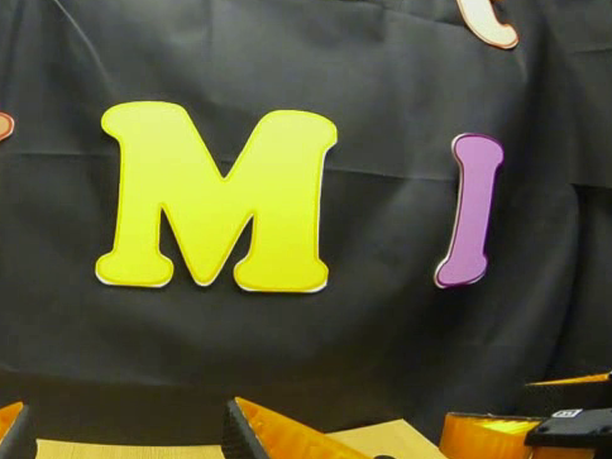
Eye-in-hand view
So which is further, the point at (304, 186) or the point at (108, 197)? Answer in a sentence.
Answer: When the point at (304, 186) and the point at (108, 197) are compared by camera distance, the farther is the point at (304, 186).
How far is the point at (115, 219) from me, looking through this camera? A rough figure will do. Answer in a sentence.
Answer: In this image, the depth of the point at (115, 219) is roughly 519 millimeters.
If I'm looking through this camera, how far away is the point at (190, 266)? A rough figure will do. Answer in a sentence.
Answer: From where the picture was taken, the point at (190, 266) is about 551 millimeters away.
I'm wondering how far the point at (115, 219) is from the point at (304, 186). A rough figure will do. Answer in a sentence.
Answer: The distance from the point at (304, 186) to the point at (115, 219) is 284 millimeters.
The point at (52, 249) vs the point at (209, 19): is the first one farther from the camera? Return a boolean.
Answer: false
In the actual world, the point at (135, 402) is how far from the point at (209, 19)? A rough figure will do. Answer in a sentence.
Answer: The vector from the point at (135, 402) to the point at (209, 19) has a length of 707 millimeters.
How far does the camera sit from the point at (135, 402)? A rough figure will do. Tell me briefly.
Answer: The point at (135, 402) is at a depth of 513 millimeters.
